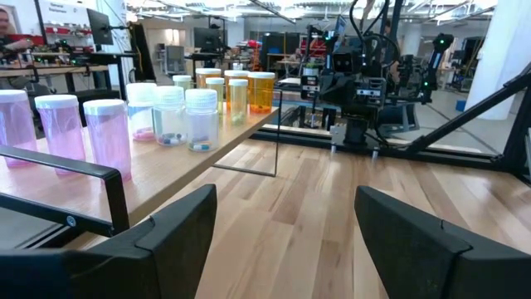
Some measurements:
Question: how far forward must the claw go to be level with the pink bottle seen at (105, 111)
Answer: 9 centimetres

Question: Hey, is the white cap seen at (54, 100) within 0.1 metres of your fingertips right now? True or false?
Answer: false

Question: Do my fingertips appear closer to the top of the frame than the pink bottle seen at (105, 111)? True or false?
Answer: false

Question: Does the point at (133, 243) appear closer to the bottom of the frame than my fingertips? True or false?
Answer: true

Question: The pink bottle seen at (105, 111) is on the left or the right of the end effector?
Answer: left

